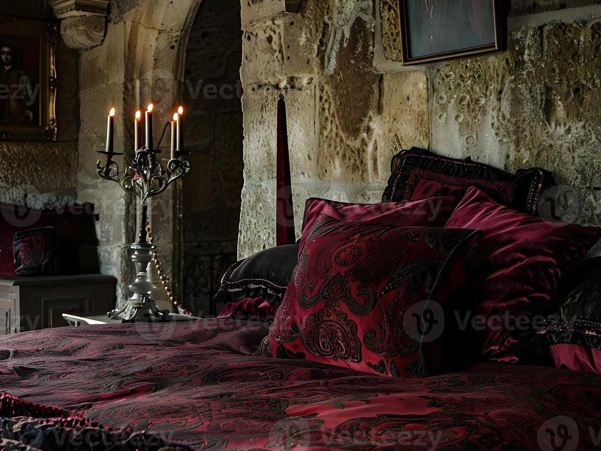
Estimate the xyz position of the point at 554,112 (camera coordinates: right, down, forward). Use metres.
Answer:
(0.70, -0.31, 2.33)

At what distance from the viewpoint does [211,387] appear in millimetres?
1559

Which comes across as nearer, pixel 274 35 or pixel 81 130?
pixel 274 35

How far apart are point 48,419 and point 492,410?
2.25ft

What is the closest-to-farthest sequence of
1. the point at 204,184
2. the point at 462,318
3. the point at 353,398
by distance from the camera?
1. the point at 353,398
2. the point at 462,318
3. the point at 204,184

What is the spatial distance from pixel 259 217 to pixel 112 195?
4.59ft

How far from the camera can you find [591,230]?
1.87 meters

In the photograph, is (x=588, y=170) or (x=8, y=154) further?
(x=8, y=154)

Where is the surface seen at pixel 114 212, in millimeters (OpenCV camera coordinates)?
(-1010, -68, 4456)

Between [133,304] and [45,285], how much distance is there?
1338mm

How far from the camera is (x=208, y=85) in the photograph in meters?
5.24

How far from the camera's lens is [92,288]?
4.30 metres

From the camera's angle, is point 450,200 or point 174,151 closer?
point 450,200

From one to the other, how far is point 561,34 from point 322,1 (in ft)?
3.30

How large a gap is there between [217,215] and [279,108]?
7.52 ft

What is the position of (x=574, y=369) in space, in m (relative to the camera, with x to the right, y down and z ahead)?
(0.54, 0.29, 1.67)

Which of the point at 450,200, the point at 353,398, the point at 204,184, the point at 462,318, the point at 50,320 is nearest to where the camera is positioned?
the point at 353,398

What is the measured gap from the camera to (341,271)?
1.79m

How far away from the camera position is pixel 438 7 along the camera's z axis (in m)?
2.62

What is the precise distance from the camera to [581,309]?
1691 mm

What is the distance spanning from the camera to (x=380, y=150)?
2.84 m

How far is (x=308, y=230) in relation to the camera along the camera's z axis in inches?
88.4

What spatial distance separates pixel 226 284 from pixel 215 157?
286 cm
